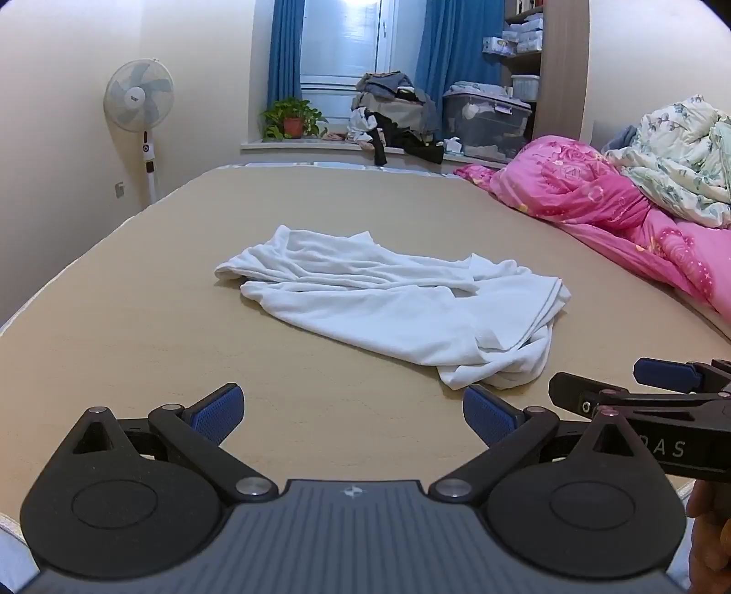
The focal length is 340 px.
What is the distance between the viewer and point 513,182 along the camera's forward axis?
1234 millimetres

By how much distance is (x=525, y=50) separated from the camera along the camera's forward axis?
1910 millimetres

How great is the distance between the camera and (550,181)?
1110 millimetres

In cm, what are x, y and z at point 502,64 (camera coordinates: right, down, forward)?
(135.9, -223.6, 232.8)

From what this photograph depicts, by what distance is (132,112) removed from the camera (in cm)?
148.9

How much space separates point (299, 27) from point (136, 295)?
9.256ft

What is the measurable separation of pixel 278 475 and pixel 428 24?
3.308 m

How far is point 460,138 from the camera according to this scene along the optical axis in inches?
89.13

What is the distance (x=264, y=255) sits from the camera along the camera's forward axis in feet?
1.853

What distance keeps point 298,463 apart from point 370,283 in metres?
0.318

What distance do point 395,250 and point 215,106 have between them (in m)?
1.931

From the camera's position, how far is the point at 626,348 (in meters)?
0.467

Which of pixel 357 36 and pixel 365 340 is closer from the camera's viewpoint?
pixel 365 340

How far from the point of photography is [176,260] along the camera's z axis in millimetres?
619

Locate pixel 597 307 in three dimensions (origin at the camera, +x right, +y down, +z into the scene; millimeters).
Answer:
(507, -6, 584)

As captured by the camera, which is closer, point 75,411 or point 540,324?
point 75,411

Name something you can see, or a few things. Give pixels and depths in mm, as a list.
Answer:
- pink quilt [594,191]: 952 mm
- white garment [388,302]: 496 mm

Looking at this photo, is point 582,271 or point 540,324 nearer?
point 540,324
